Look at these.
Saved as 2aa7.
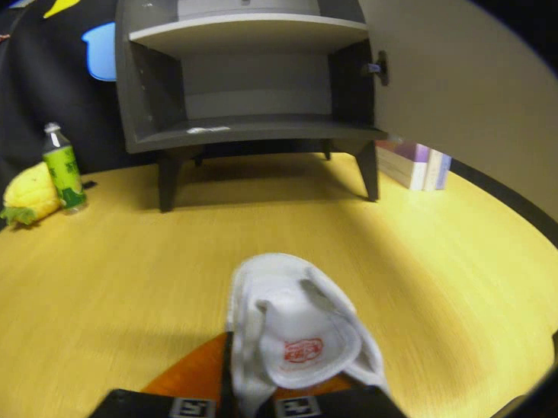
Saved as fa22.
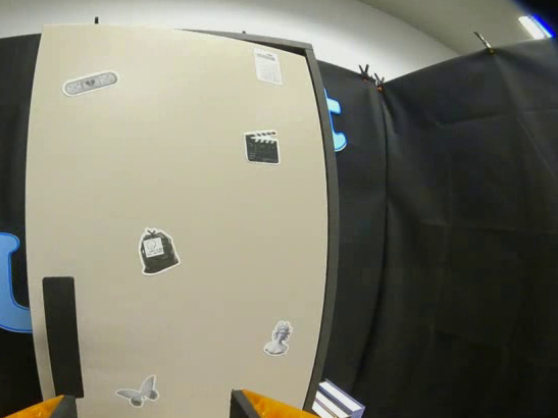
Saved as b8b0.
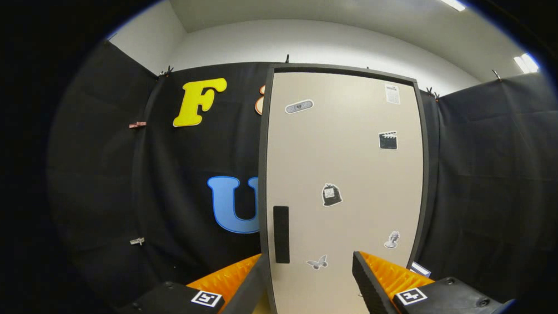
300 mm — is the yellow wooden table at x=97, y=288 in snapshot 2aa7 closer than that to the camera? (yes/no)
yes

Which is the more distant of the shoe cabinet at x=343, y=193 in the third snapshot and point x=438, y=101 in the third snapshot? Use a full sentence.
When the shoe cabinet at x=343, y=193 in the third snapshot and point x=438, y=101 in the third snapshot are compared by camera distance, the farther is point x=438, y=101 in the third snapshot.

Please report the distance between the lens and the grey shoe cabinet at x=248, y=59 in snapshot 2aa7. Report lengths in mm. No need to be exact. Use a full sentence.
Looking through the camera, the grey shoe cabinet at x=248, y=59 in snapshot 2aa7 is about 466 mm away.

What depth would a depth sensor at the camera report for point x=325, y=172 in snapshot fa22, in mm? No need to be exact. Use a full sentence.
The z-distance from the camera to point x=325, y=172 in snapshot fa22 is 411 mm.

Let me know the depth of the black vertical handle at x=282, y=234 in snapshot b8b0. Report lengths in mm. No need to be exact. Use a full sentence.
From the lens, the black vertical handle at x=282, y=234 in snapshot b8b0 is about 331 mm away.

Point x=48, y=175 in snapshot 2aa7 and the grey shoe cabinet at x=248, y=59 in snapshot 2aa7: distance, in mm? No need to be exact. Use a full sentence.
The real-world distance between point x=48, y=175 in snapshot 2aa7 and the grey shoe cabinet at x=248, y=59 in snapshot 2aa7 is approximately 519 mm.

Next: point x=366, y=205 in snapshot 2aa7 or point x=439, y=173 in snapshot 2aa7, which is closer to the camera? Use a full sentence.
Between point x=366, y=205 in snapshot 2aa7 and point x=439, y=173 in snapshot 2aa7, the lens is nearest to point x=366, y=205 in snapshot 2aa7.

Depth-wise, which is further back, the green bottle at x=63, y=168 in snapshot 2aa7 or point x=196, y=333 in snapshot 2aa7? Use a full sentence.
Measured from the camera, the farther of the green bottle at x=63, y=168 in snapshot 2aa7 and point x=196, y=333 in snapshot 2aa7 is the green bottle at x=63, y=168 in snapshot 2aa7.

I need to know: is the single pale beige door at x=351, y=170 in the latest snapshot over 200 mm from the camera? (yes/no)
yes

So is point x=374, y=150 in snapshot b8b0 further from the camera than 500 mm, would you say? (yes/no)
no

